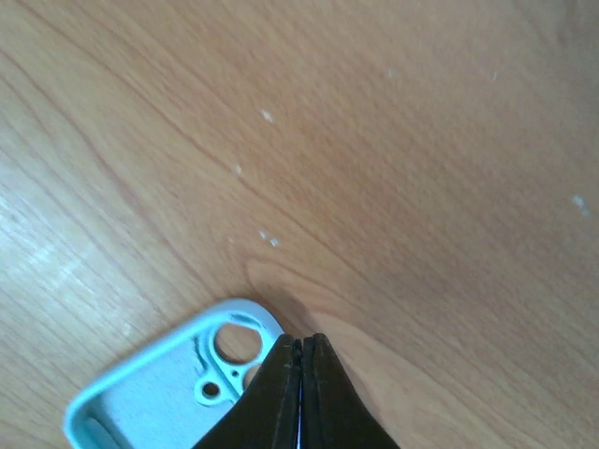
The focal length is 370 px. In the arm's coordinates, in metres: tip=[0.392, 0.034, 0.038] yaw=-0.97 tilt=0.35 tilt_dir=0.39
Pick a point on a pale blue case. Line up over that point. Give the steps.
Pale blue case: pixel (151, 402)
Where the gripper would land: (299, 309)
Gap right in the image ≈ -0.050 m
Gap up in the image ≈ -0.030 m
Image right, in the arm's axes = (cos(yaw), sin(yaw)) = (cos(-0.97), sin(-0.97)) = (0.565, -0.825)
Image up, in the arm's axes = (-sin(yaw), cos(yaw)) = (0.825, 0.565)
Move = gap right × image right + gap up × image up = -0.050 × (0.565, -0.825) + (-0.030) × (0.825, 0.565) = (-0.053, 0.024) m
Goal = tip + move = (0.392, 0.034) + (-0.053, 0.024) = (0.339, 0.058) m
Length of the move = √((-0.053)² + 0.024²) = 0.058 m
Lined up to begin with (within 0.02 m)? 0.058 ≥ 0.02, so no
